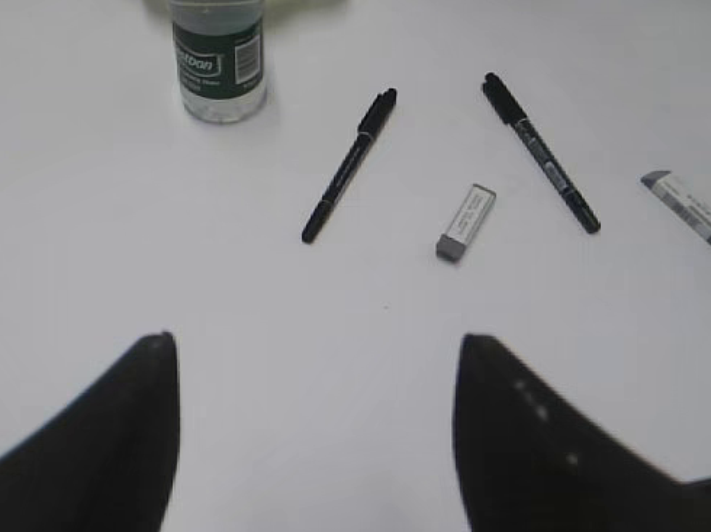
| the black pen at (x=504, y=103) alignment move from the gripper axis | right: 13.7 centimetres / down: 4.6 centimetres |
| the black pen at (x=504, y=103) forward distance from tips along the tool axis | 38.5 centimetres |
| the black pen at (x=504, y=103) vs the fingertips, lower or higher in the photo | higher |
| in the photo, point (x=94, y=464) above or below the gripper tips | below |
